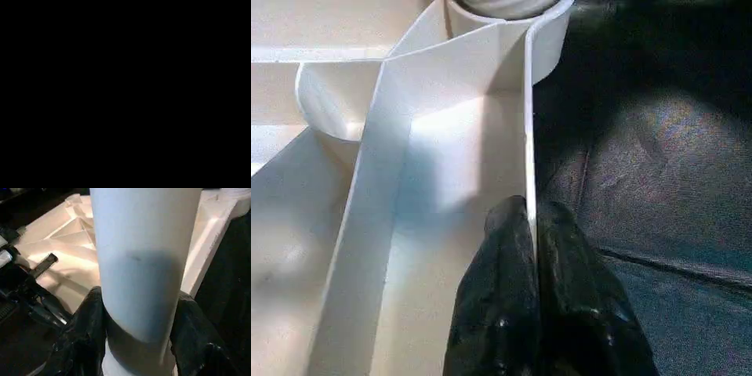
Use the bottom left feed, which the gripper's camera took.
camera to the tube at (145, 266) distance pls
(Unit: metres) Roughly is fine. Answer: Depth: 0.06 metres.
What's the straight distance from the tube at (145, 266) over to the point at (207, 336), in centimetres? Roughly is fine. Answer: Looks like 4 centimetres.
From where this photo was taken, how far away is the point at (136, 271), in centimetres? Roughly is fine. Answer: Looks like 6 centimetres.
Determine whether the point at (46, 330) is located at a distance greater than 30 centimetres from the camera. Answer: no
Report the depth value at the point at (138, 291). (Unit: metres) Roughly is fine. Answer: The camera is 0.06 metres from the point at (138, 291).
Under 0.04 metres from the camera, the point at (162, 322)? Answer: no
